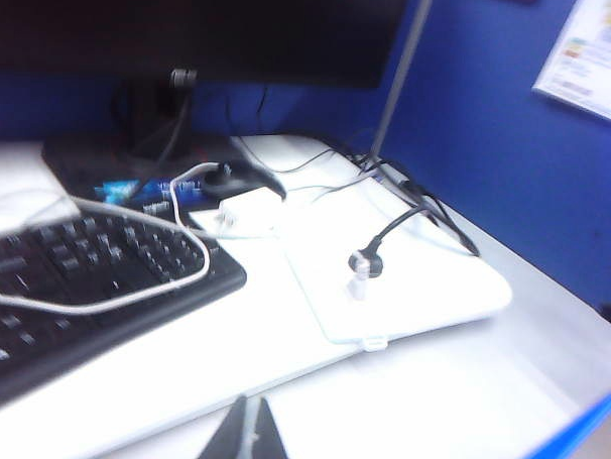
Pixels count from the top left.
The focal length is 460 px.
Say whether the arm needs to shift left or right to align with the long black keyboard seen at (x=94, y=257). Tell me briefly. -> I'm going with left.
Is the long black keyboard seen at (x=94, y=257) beyond where the jaws end up after a 0.16 meters advance along their pointing direction? -> yep
